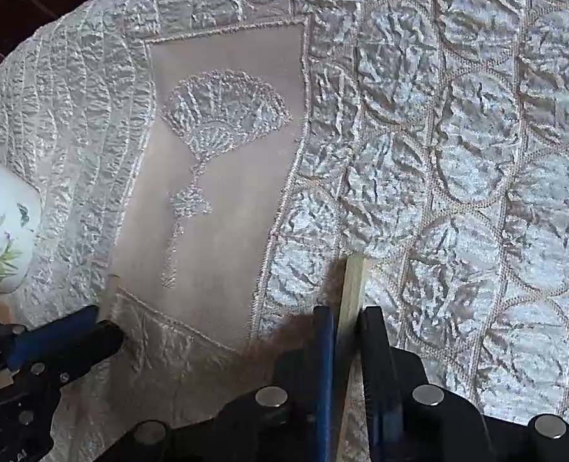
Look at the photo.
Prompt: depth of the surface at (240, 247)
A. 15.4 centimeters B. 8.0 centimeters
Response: A.

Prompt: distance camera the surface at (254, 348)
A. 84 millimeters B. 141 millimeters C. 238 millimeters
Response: B.

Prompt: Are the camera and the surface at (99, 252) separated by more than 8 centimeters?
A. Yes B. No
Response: A.

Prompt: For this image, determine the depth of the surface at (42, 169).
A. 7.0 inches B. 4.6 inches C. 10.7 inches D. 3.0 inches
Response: C.

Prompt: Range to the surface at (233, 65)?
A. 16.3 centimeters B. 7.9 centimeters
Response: A.

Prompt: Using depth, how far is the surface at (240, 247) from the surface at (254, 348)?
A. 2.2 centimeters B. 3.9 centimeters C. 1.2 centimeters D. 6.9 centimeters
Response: B.

